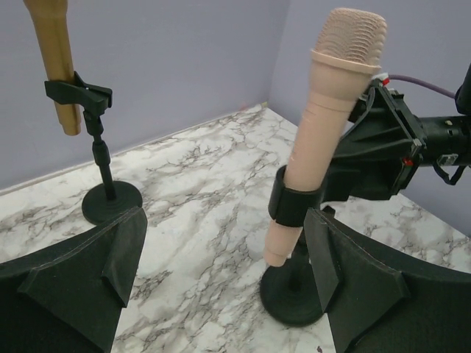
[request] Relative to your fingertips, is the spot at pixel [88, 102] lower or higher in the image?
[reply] Higher
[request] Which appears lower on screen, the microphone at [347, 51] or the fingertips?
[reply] The fingertips
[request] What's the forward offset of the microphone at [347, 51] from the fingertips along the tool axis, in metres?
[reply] Around 0.111 metres
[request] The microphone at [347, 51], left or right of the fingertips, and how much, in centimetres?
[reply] 8.2 centimetres right
